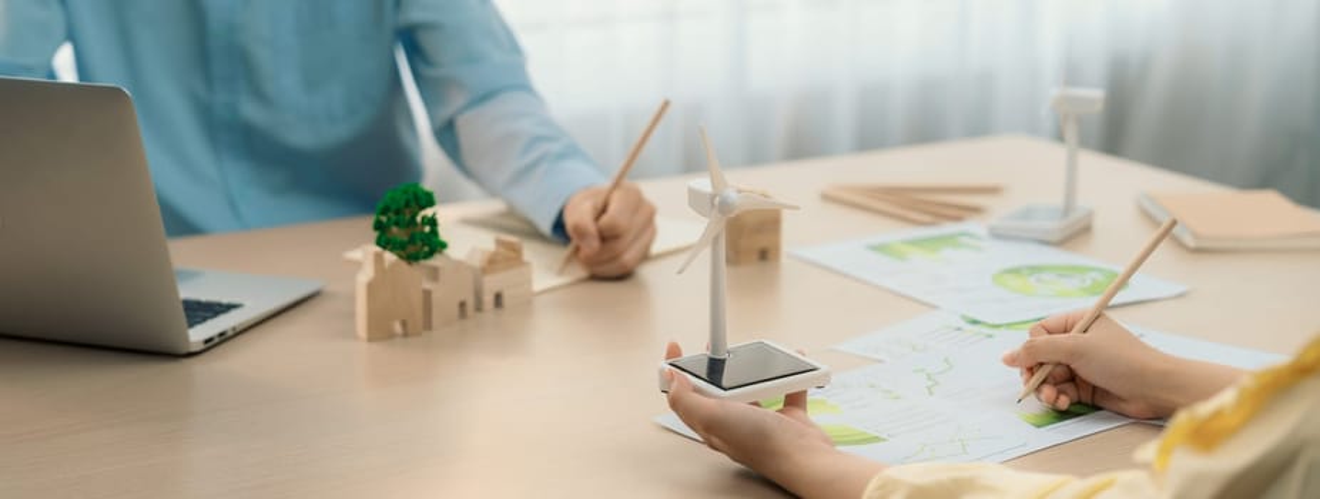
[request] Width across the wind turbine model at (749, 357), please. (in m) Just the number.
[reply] 0.10
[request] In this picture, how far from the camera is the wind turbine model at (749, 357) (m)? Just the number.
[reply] 1.38
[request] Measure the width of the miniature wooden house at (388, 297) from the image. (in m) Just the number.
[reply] 0.05
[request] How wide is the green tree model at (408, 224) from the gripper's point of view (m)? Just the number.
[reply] 0.05
